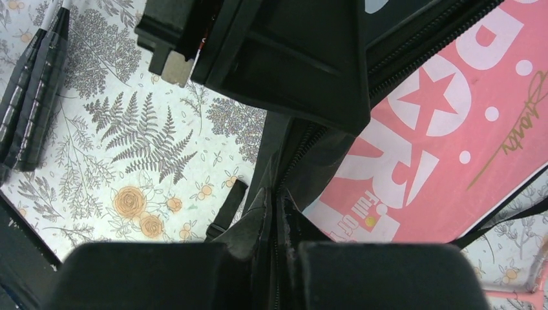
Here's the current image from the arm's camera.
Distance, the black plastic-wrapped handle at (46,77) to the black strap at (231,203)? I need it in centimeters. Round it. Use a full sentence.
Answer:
Between the black plastic-wrapped handle at (46,77) and the black strap at (231,203), the distance is 26 cm.
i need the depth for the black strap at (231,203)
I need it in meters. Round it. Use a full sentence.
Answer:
The black strap at (231,203) has a depth from the camera of 0.34 m.
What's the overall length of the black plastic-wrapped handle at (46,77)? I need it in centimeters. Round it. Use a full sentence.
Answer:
Measured along its longest side, the black plastic-wrapped handle at (46,77) is about 16 cm.
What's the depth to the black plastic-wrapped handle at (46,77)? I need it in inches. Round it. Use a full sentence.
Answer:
The black plastic-wrapped handle at (46,77) has a depth from the camera of 13 in.
